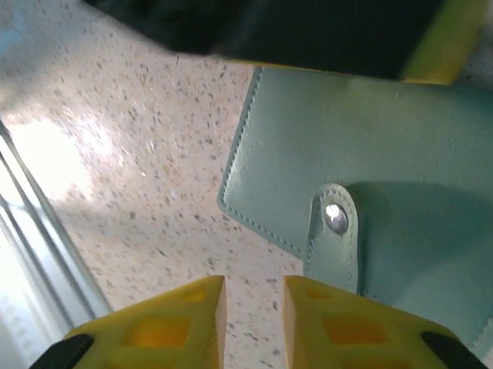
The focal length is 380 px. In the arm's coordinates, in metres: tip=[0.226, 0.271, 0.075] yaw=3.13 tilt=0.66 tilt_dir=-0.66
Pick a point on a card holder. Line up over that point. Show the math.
Card holder: pixel (419, 161)
Going straight down, the gripper lands at: (331, 237)
Offset right in the image ~ 0.030 m
Offset up in the image ~ 0.030 m
Image right, in the arm's axes = (cos(yaw), sin(yaw)) = (cos(3.13), sin(3.13)) = (-1.000, 0.012)
Image up, in the arm's axes = (-sin(yaw), cos(yaw)) = (-0.012, -1.000)
Move = offset right * image right + offset up * image up = 0.030 * (-1.000, 0.012) + 0.030 * (-0.012, -1.000) = (-0.030, -0.030) m
Goal = tip + move = (0.226, 0.271) + (-0.030, -0.030) = (0.196, 0.241) m
Distance to move = sqrt((-0.030)**2 + (-0.030)**2) = 0.042 m
Already lined up (within 0.02 m)? 0.042 >= 0.02, so no
